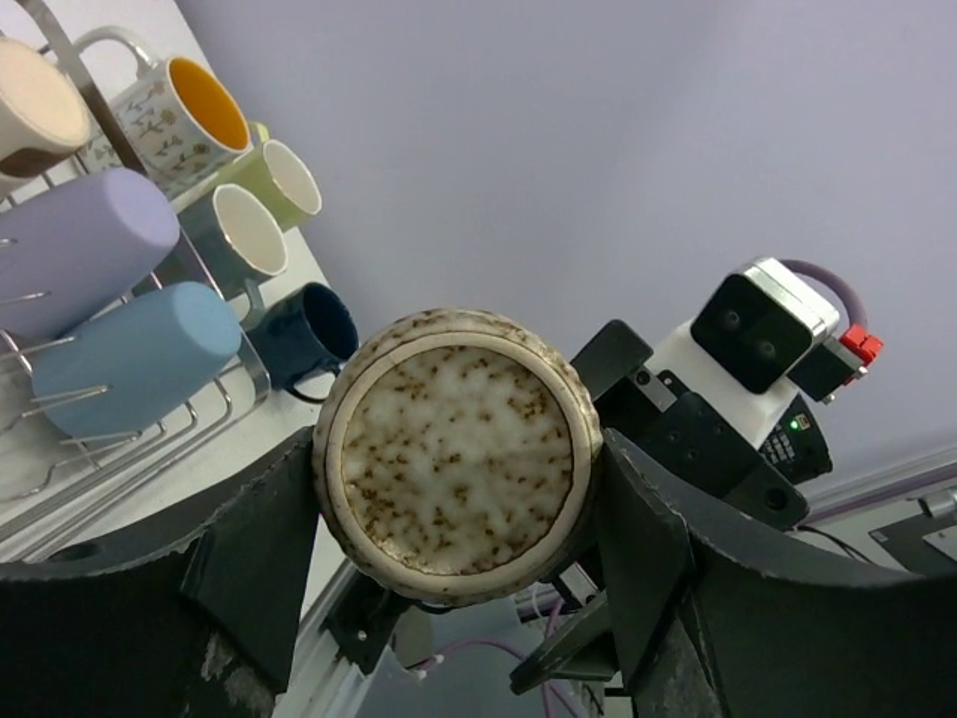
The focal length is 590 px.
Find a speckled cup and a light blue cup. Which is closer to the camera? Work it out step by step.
Speckled cup: pixel (459, 433), depth ~ 12.7 cm
Light blue cup: pixel (160, 344), depth ~ 33.4 cm
Comparison: 12.7 < 33.4
Answer: speckled cup
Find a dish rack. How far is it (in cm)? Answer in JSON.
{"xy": [87, 477], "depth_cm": 38.6}
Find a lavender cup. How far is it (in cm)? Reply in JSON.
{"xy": [87, 238], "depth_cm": 32.3}
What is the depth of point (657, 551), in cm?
8.5
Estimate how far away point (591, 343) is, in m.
0.236
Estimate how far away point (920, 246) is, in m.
0.713
